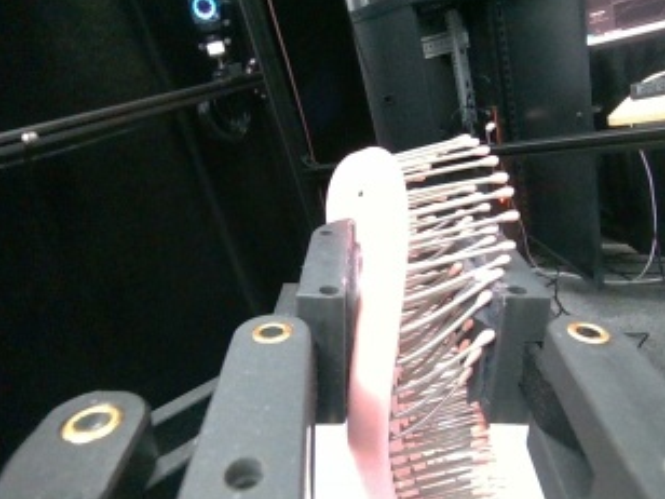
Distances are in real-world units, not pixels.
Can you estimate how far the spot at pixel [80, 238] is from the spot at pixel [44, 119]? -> ~0.27 m
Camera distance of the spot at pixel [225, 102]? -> Estimated at 1.40 m.
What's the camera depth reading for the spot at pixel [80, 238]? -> Around 1.12 m.
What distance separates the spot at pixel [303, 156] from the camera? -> It's about 1.49 m away.
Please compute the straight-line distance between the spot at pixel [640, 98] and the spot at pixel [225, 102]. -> Close to 1.12 m.
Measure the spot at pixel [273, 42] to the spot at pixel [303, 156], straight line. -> Straight line: 0.34 m.
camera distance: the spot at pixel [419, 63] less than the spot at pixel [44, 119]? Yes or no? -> no
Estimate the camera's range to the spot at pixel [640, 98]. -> Depth: 1.10 m.
